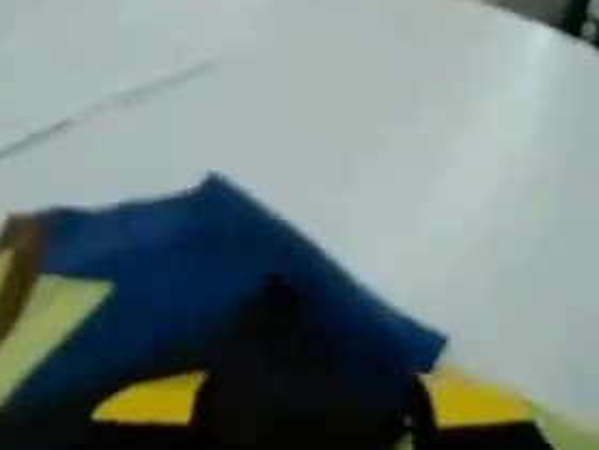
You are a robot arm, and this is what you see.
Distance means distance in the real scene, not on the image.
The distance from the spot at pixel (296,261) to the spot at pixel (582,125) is 30.7 cm.
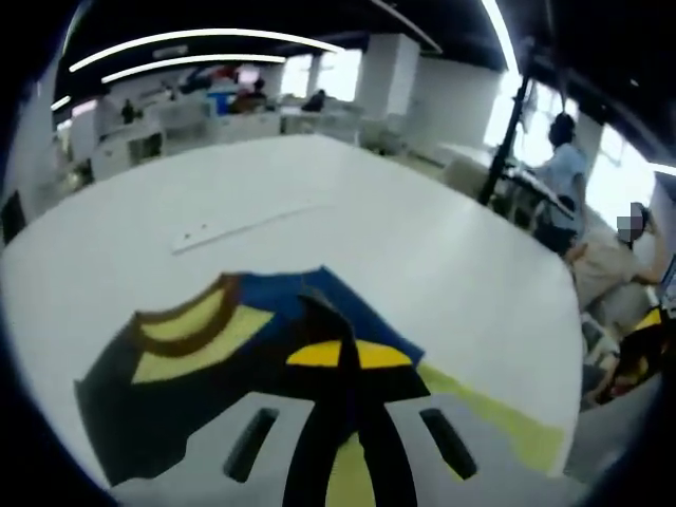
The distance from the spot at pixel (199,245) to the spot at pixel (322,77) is 633.2 cm.
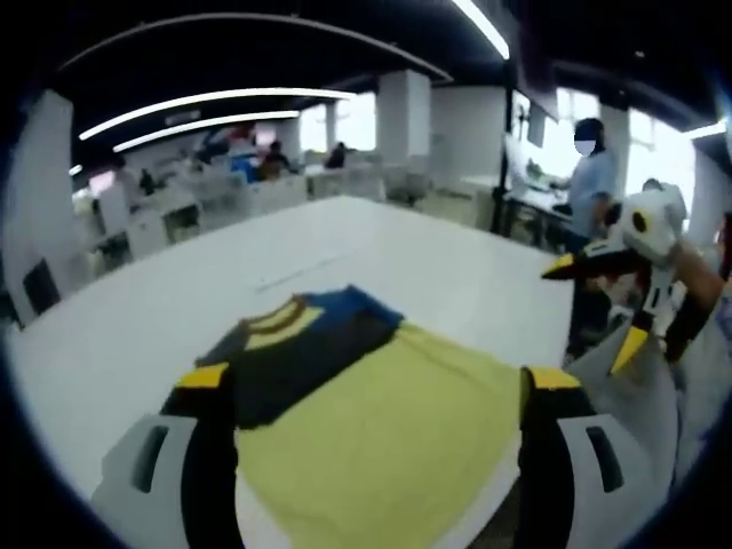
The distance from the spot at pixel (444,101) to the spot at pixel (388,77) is 124.3 cm.
